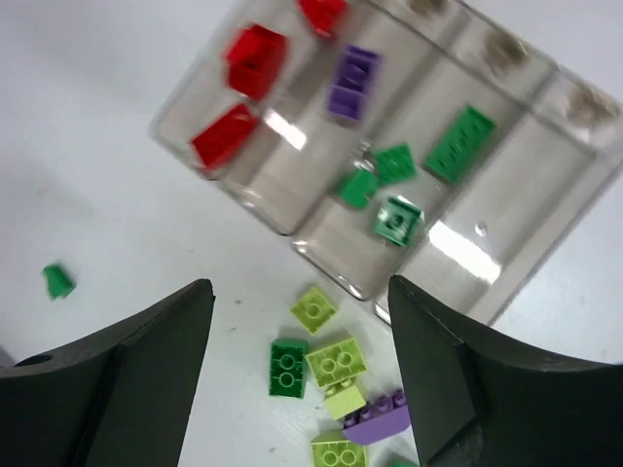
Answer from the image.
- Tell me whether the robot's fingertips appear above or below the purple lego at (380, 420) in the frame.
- Above
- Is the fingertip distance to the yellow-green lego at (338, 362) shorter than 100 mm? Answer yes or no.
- No
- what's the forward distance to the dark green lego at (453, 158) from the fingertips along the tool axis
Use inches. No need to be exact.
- 7 in
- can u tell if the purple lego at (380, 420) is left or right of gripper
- Right
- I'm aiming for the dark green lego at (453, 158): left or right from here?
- Right
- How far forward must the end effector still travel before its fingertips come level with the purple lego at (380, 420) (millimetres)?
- 5 mm
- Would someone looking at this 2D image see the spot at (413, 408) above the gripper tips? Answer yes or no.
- No
